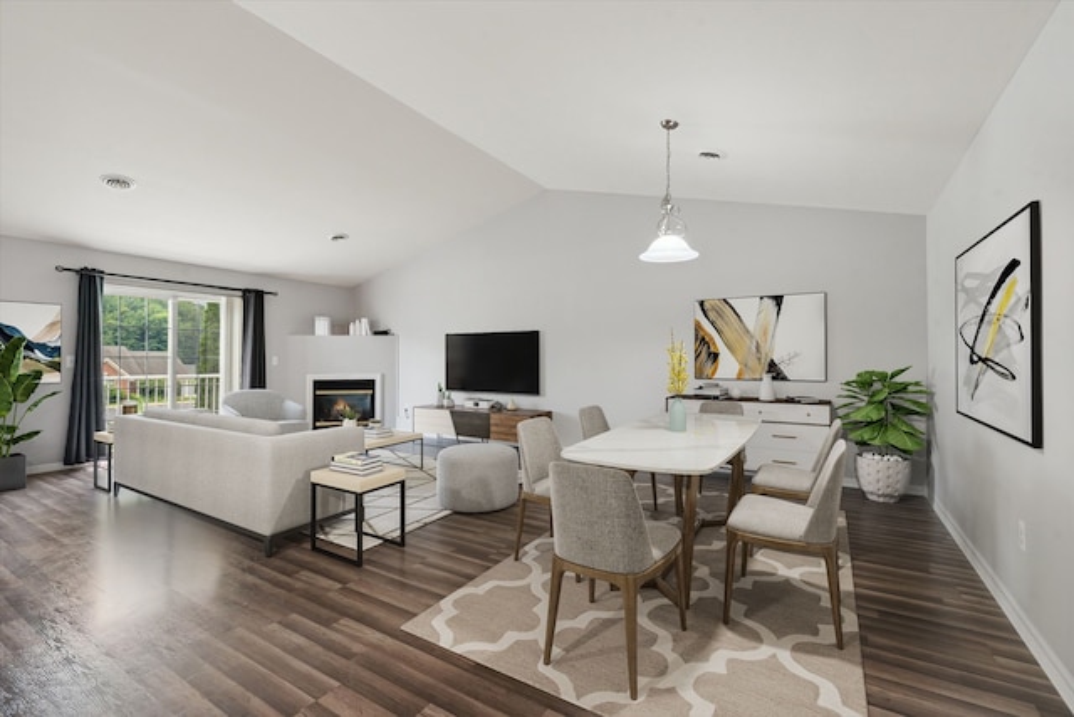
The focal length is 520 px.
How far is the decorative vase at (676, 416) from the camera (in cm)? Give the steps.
Edges: (677, 397), (677, 431)
Physical span ≈ 21.6 cm
Span in the image = 431 - 397 = 34 px
Distance = focal length × physical span / span in the image = 520 × 21.6 / 34 = 330.4 cm
